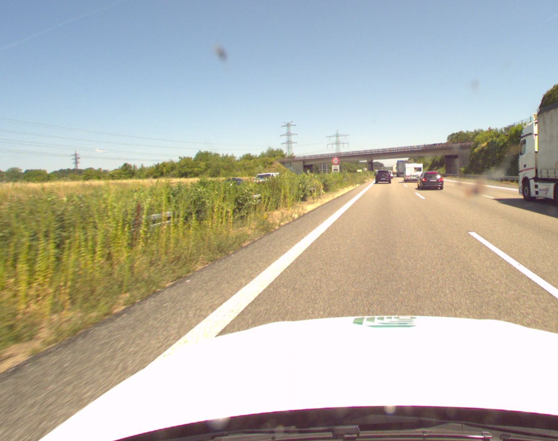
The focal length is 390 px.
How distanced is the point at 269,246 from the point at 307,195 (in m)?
12.4

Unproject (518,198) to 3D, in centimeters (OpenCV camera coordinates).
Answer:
(1202, -90, 1755)

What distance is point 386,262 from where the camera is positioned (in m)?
6.39

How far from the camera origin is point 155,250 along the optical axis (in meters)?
7.16

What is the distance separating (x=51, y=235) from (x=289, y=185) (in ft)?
39.1

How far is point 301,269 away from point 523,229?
19.8 ft

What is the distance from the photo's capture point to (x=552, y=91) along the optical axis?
43.7m

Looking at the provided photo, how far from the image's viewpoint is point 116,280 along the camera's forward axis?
6.06 m

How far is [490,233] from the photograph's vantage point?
8452mm

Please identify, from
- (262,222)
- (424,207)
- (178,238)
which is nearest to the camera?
(178,238)

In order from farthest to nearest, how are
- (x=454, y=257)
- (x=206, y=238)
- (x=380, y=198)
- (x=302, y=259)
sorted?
(x=380, y=198)
(x=206, y=238)
(x=302, y=259)
(x=454, y=257)

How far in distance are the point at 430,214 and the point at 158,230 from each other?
8.78m

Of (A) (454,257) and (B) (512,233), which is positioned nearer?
(A) (454,257)

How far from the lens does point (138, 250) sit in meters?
6.78

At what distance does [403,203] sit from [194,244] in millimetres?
12478

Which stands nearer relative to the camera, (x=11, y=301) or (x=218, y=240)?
(x=11, y=301)

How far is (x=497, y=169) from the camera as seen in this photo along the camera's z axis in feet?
157

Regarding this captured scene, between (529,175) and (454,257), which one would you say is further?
(529,175)

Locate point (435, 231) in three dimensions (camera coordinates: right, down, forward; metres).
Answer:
(3.82, 0.32, 9.12)

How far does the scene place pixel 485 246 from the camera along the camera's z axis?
23.4ft

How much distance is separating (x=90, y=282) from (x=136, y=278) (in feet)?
1.91

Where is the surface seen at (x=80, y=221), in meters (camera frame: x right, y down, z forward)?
(-2.55, -0.04, 6.23)

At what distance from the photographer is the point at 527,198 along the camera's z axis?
56.8 ft
